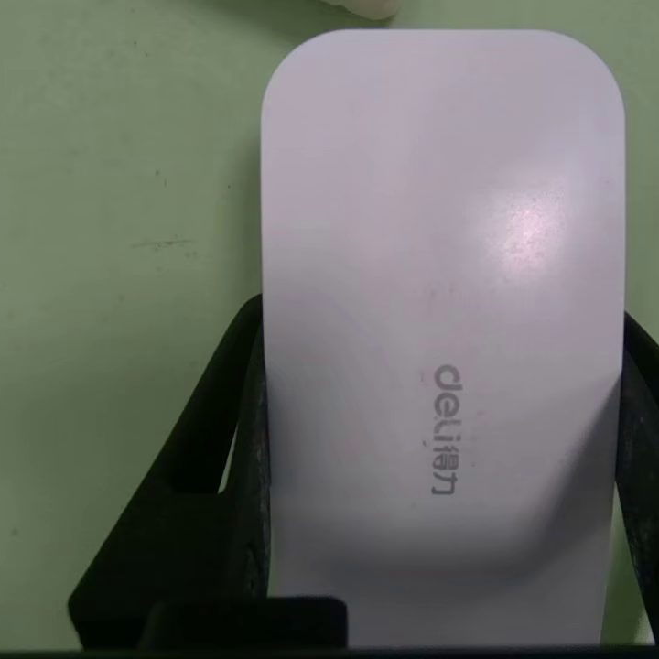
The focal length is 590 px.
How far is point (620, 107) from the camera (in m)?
0.10
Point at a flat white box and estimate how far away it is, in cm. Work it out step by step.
Pixel: (441, 229)
Edge pixels: (264, 337), (622, 337)
Apparent span = 622 - 264 = 358 px
True span ~ 6.5 cm
Distance = focal length * true span / apparent span = 590 * 6.5 / 358 = 10.7 cm
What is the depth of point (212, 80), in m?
0.13
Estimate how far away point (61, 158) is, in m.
0.13
